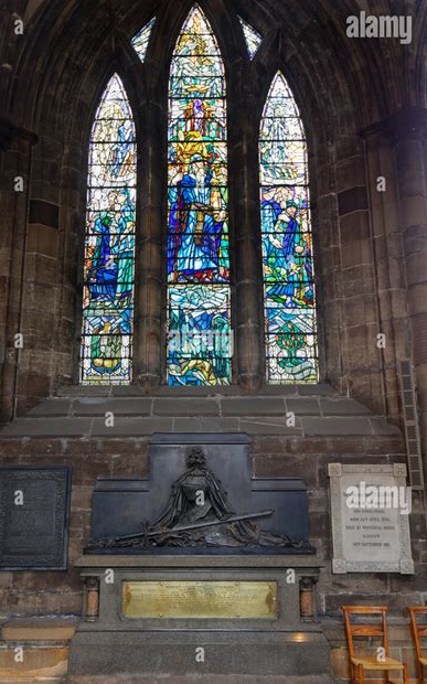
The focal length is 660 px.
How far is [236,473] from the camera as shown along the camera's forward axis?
7.53m

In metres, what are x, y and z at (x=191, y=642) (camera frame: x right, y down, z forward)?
(-0.21, 2.84, 6.07)

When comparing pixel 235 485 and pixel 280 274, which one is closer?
pixel 235 485

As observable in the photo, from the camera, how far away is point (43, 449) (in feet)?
25.7

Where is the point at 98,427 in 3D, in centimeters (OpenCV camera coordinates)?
(-142, 106, 802)

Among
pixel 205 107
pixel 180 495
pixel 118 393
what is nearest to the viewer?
pixel 180 495

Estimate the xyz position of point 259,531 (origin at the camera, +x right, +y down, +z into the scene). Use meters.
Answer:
(0.49, 2.02, 6.92)

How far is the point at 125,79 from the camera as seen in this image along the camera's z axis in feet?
33.6

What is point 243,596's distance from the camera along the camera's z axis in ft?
20.9

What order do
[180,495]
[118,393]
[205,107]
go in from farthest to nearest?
[205,107] → [118,393] → [180,495]

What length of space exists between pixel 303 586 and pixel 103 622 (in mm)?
1989

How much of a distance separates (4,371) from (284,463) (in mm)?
3683

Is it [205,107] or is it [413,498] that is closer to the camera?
[413,498]

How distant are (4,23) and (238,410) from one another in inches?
241

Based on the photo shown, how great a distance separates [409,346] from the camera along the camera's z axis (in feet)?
26.8

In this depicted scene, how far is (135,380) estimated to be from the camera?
28.6 ft

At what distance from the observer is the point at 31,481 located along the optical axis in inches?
300

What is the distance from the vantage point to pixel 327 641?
6.15 meters

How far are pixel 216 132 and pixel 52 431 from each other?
515 centimetres

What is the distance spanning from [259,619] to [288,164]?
21.3 ft

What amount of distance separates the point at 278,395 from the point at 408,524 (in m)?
2.24

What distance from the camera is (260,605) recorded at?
6333 mm

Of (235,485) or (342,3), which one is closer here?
(235,485)
